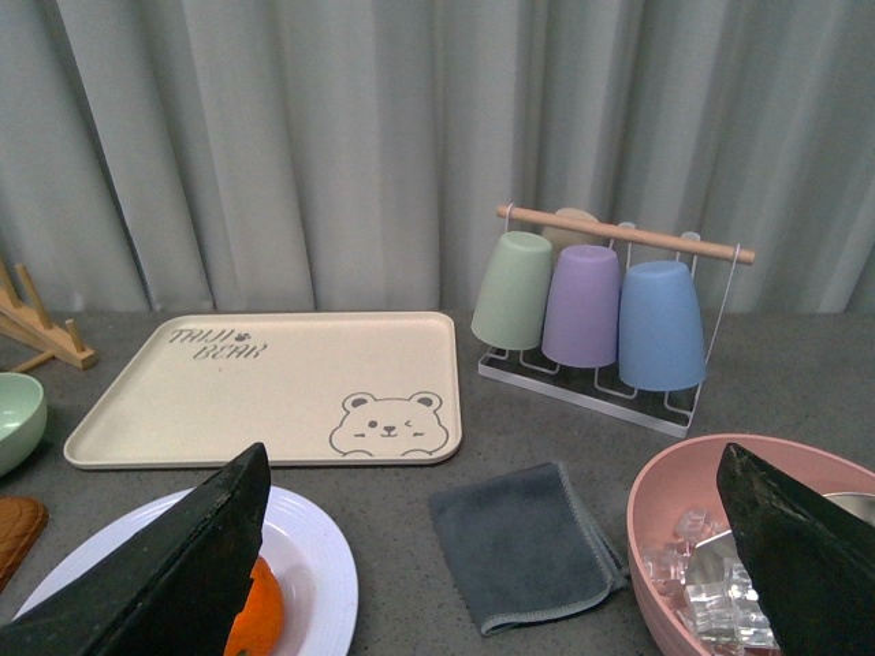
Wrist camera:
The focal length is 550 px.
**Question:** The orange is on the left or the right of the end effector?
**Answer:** left

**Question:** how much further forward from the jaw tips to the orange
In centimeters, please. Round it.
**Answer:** 12

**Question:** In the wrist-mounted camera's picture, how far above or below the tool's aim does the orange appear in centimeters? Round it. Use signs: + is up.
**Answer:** -25

